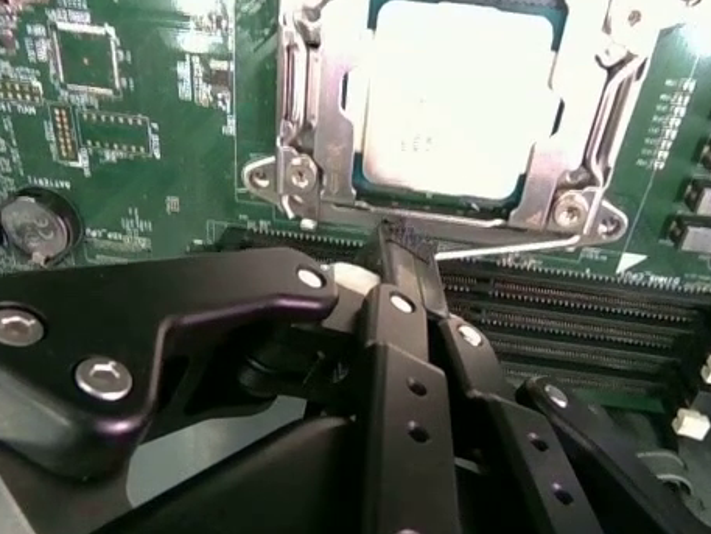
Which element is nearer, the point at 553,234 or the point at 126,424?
the point at 126,424

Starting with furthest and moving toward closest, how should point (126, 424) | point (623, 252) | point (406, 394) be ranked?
point (623, 252) > point (406, 394) > point (126, 424)

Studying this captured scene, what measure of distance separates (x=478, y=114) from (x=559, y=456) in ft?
0.272

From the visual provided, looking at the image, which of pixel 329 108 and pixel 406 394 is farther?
pixel 329 108

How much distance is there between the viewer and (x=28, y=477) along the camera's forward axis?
0.222 ft

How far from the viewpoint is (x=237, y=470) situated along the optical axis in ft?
0.243

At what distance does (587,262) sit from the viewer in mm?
171

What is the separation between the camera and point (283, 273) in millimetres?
113

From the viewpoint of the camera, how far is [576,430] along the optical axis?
4.34 inches

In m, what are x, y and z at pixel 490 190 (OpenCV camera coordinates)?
(0.034, -0.019, 0.155)

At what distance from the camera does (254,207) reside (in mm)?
174

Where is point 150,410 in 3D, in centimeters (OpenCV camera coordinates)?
(-2.5, 1.7, 7.3)

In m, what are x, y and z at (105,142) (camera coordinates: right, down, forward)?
(-0.069, -0.034, 0.170)

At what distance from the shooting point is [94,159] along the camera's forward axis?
0.566ft

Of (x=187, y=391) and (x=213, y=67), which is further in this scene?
(x=213, y=67)

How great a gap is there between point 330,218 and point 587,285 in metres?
0.074

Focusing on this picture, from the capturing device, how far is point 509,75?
0.141 metres

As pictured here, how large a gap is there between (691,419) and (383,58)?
0.129m

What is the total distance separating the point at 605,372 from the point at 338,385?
10.9 centimetres

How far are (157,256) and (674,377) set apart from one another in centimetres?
15.8

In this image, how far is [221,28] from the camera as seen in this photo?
0.493ft

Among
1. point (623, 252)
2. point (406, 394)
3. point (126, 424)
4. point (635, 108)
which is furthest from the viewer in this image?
point (623, 252)

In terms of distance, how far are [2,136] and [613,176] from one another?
166 millimetres
